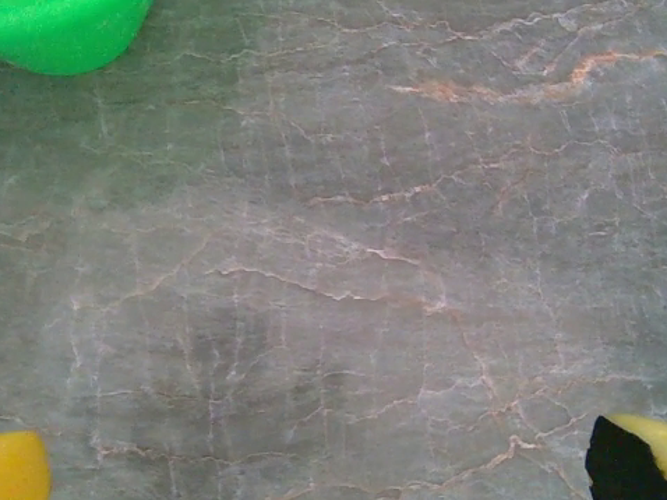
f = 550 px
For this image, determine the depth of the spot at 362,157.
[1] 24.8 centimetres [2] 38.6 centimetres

[1] 24.8 centimetres

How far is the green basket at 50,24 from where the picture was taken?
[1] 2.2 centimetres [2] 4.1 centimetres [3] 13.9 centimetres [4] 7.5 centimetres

[3] 13.9 centimetres

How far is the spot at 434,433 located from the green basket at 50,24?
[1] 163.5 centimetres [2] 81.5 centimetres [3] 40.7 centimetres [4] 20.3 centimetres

[4] 20.3 centimetres

